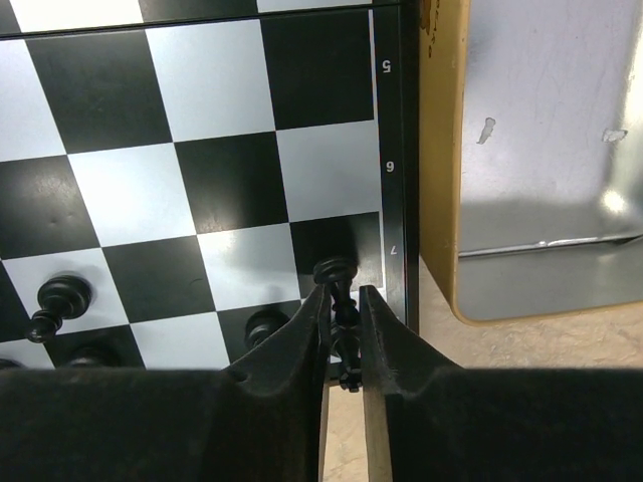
Q: How much distance separates the camera from the pawn at column 64, row 295, in centimetres? A rough figure will do.
A: 14cm
